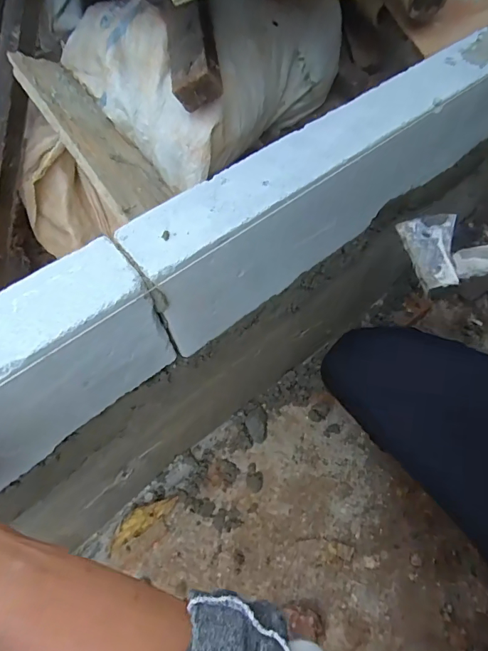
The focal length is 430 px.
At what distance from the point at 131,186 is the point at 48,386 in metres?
0.440

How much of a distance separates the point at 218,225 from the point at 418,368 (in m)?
0.282

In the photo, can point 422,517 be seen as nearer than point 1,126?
Yes

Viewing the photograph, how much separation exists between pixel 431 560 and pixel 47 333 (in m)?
0.579

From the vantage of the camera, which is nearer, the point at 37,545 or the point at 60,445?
the point at 37,545

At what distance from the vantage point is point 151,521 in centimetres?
61.9

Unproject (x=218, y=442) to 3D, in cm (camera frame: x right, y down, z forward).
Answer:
(-3.6, 17.3, 66.7)

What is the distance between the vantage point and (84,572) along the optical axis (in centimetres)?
27.5

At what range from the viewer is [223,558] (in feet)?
2.017

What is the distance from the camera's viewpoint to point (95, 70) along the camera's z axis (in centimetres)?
79.5

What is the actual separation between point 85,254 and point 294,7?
670 millimetres

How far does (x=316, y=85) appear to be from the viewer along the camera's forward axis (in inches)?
36.81

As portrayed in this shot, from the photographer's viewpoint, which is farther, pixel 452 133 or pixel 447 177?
pixel 447 177

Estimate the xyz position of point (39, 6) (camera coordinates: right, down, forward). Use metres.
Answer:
(-0.414, -0.648, 0.842)

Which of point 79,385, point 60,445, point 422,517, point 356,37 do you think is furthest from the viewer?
point 356,37

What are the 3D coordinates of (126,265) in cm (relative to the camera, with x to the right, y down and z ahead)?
(-10.0, -5.2, 37.3)

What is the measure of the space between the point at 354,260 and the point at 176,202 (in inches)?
11.57

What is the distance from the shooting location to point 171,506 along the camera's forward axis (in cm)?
62.8

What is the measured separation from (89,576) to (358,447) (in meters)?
0.482

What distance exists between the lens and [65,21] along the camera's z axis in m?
0.879

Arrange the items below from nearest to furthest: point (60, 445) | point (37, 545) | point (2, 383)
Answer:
point (37, 545) < point (2, 383) < point (60, 445)

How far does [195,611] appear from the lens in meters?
0.243

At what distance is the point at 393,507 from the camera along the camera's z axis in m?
0.642
